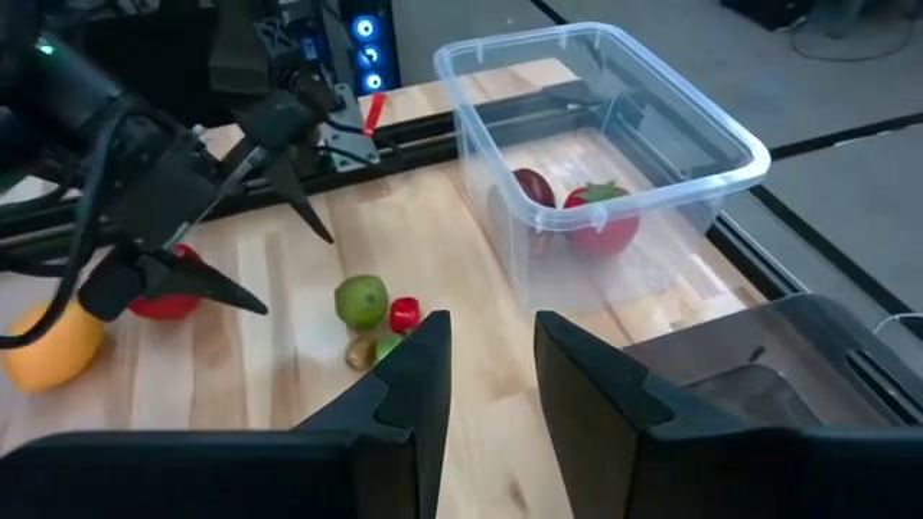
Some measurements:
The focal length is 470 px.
Q: An arrow in the image starts at the red chili seen at <405, 307> and ends at the yellow fruit seen at <46, 362>. Ignoring vertical movement, which way does it point, right or left?
A: left
Q: If a reach ended at the red chili seen at <405, 307> instead of the yellow fruit seen at <46, 362>, which way must the arm go to fix it, right or left?
A: left
